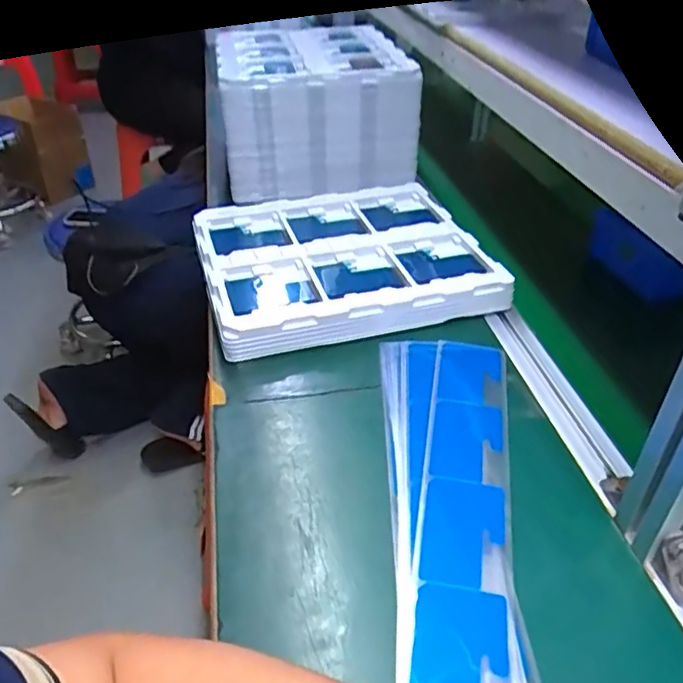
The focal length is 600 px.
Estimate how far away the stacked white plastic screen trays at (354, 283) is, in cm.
74.0
